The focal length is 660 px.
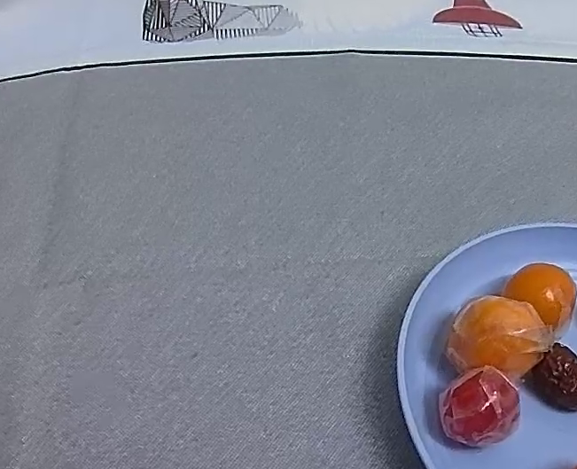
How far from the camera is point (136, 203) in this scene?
1.182ft

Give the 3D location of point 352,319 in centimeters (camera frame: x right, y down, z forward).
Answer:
(3.0, 4.0, 30.8)

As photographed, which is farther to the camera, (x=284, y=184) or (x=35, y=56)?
(x=35, y=56)

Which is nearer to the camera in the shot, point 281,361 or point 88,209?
point 281,361

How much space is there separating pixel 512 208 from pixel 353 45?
0.201m

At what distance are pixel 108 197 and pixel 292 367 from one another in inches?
5.94

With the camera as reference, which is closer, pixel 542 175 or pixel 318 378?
pixel 318 378

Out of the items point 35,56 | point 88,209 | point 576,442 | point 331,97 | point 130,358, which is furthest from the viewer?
point 35,56

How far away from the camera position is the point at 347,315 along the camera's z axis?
1.018 feet

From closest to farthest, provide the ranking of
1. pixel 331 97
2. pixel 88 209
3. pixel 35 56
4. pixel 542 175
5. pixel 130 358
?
pixel 130 358
pixel 88 209
pixel 542 175
pixel 331 97
pixel 35 56

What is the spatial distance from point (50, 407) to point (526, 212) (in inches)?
10.87

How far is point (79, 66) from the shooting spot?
46.7 cm

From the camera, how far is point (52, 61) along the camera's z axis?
0.474m

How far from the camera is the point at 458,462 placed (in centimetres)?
24.6

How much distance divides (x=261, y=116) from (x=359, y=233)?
0.393 ft

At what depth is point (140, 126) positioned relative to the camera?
414 mm

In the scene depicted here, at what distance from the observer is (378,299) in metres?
0.317

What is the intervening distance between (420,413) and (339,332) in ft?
0.201

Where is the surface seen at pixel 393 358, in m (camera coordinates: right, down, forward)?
(0.047, 0.055, 0.290)

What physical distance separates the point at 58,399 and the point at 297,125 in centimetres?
22.9

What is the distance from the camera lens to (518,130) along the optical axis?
42.6 cm

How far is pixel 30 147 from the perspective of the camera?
15.60 inches

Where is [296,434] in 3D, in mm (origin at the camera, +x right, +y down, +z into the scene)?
(2, 81, 261)
